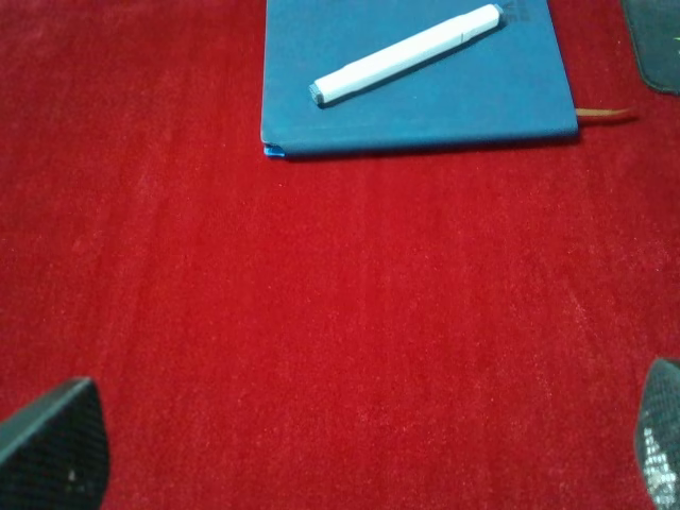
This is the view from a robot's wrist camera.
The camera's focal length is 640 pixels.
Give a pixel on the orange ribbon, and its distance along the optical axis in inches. (606,112), 17.1 in
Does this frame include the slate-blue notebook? yep
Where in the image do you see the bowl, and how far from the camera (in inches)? no bowl in this image
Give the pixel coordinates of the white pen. (404,53)
